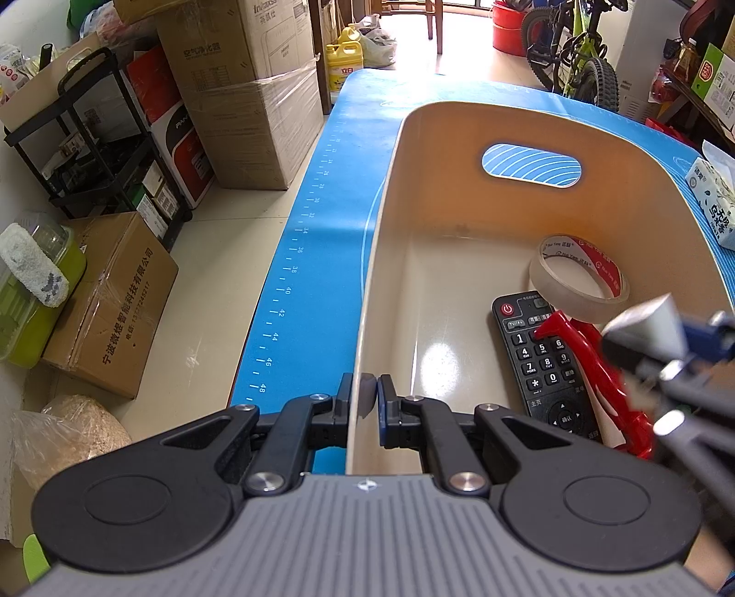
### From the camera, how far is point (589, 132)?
Roughly 182 mm

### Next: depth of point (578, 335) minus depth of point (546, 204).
Roughly -52 mm

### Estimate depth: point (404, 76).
Roughly 438 mm

